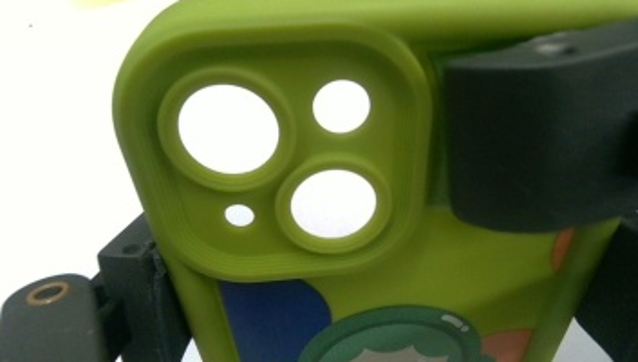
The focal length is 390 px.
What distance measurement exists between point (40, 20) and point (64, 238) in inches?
7.87

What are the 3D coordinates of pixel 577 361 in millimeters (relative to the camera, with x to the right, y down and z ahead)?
(130, 90, 187)

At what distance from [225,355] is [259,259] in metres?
0.028

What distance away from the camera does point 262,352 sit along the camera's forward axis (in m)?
0.081

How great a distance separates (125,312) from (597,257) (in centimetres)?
8.9

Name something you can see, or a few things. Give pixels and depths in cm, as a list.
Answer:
- phone case (342, 274): 7.0 cm

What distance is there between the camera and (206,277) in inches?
2.78

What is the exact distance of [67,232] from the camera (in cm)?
20.2

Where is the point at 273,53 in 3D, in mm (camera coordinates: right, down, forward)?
(-6, -16, 50)

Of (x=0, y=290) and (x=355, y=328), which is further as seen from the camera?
(x=0, y=290)

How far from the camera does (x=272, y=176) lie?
0.058 m

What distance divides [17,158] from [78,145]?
0.031m

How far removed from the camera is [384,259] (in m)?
0.065

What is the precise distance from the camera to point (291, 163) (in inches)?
2.33

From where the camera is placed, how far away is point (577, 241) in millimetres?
69

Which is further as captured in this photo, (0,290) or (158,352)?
(0,290)

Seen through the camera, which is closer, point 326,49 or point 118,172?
point 326,49

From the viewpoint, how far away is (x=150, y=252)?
0.234 ft
